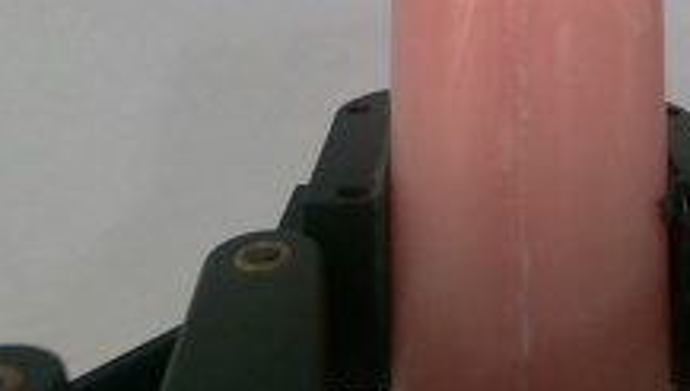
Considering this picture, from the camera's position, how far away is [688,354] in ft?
0.244

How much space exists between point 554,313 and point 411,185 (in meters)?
0.021

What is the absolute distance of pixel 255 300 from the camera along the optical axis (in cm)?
7.2

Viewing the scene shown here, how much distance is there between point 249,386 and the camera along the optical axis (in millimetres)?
60

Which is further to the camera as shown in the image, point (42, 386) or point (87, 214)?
point (87, 214)

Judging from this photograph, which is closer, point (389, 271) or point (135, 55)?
point (389, 271)

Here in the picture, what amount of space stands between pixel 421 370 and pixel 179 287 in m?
0.076

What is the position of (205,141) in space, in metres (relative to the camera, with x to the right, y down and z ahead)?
(-0.026, -0.011, 0.141)

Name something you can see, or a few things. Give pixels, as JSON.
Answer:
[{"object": "sausage", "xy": [526, 198]}]

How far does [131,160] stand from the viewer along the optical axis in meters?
0.142

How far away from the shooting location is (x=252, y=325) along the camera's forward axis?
68 millimetres

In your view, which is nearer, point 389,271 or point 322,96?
point 389,271

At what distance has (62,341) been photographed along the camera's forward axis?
143 mm

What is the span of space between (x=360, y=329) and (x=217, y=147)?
6.9 cm

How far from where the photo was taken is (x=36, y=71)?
145 millimetres

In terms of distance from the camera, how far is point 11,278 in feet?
0.472

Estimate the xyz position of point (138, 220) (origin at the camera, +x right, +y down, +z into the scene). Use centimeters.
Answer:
(-3.9, 0.5, 14.2)

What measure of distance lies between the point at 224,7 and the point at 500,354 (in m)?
0.098
